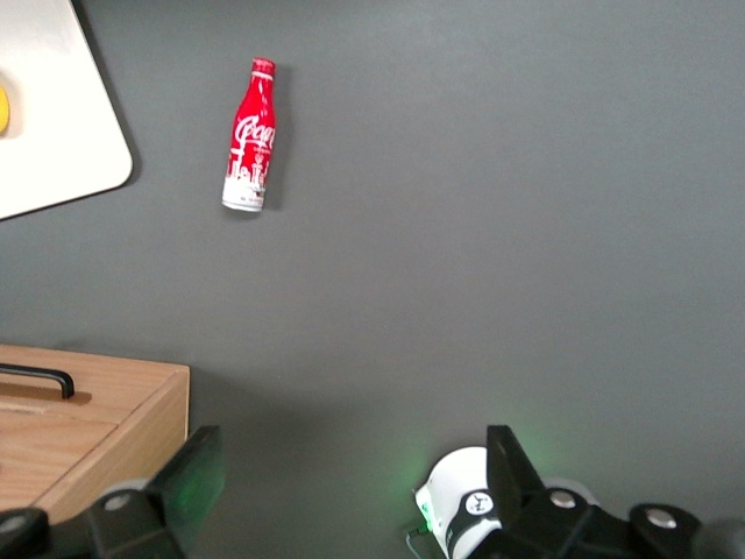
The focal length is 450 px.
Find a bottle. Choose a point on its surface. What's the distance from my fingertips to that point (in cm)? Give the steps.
Where the fingertips would meet: pixel (349, 434), depth ≈ 15.5 cm
Bottle: pixel (252, 142), depth ≈ 55.6 cm
Forward = object depth - fingertip depth = 55.6 - 15.5 = 40.1 cm
Right of the fingertips ≈ -14.7 cm
Down from the fingertips ≈ -22.4 cm
Distance = √(forward² + right² + down²) = √(40.1² + (-14.7)² + (-22.4)²) = 48.2 cm
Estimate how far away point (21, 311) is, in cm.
64.4
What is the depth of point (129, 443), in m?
0.515
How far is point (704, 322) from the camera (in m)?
0.675
